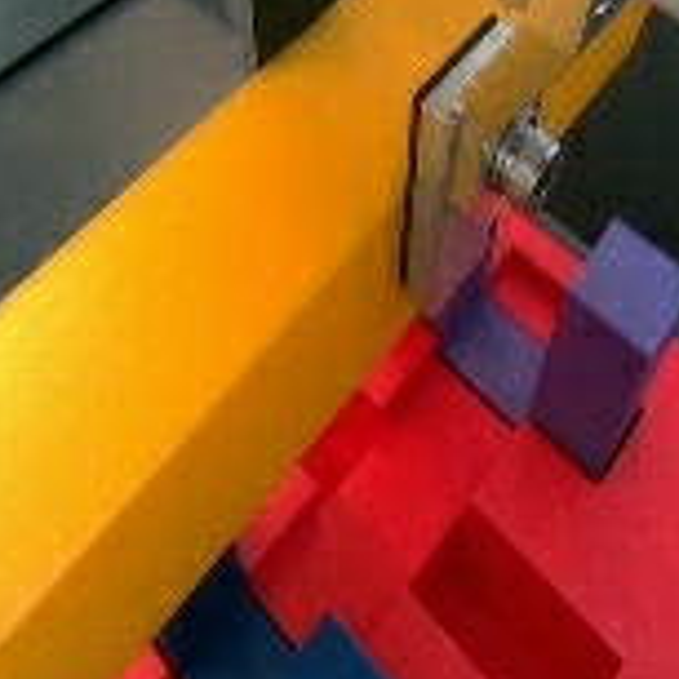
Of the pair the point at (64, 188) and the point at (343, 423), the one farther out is the point at (64, 188).
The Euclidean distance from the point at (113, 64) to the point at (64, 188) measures 3 inches.
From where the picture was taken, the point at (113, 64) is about 17 inches away.
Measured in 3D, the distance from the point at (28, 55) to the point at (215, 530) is 16 inches.
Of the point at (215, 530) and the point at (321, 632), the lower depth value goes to the point at (215, 530).
